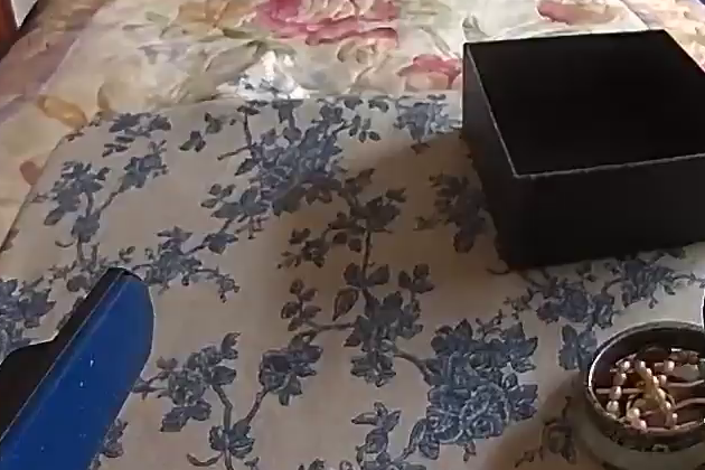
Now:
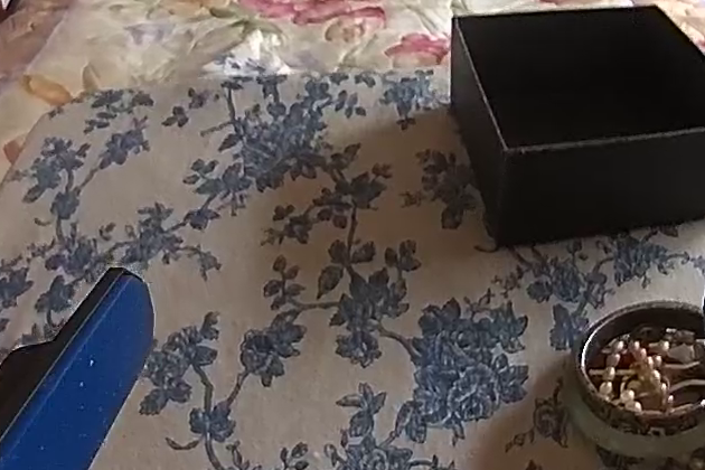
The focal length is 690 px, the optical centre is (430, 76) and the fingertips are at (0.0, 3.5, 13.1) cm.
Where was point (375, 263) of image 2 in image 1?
[389, 286]
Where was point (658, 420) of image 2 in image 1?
[663, 437]
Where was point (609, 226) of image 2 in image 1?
[617, 249]
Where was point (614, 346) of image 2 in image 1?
[621, 365]
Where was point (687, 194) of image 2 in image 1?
[693, 216]
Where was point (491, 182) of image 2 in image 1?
[502, 207]
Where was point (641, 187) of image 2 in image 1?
[648, 210]
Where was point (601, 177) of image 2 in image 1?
[609, 201]
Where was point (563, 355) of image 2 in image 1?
[572, 375]
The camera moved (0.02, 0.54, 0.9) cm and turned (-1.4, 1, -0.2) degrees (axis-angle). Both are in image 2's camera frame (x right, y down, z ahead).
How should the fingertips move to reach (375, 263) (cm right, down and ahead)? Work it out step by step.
In image 1: (389, 286)
Lens distortion: small
Corrected for the turn = (389, 286) rotated by (1.4, -1, 0.2) degrees = (377, 268)
Disparity in y = 268 - 263 = 5 px, too small to triangulate
Depth ≈ 30.3 cm
Right of the camera ≈ -2.5 cm
Down from the camera ≈ 8.4 cm
From the fingertips = (right, down, depth) - fingertips = (-2.5, 8.4, 30.3) - (0.0, 3.5, 13.1) = (-2.5, 4.9, 17.2) cm
Between the fingers? no
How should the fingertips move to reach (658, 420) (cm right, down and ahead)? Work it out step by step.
In image 1: (663, 437)
Lens distortion: too large to triangulate
Depth ≈ 20.4 cm
Right of the camera ≈ 7.7 cm
Down from the camera ≈ 11.6 cm
From the fingertips = (right, down, depth) - fingertips = (7.7, 11.6, 20.4) - (0.0, 3.5, 13.1) = (7.7, 8.1, 7.3) cm
Between the fingers? no
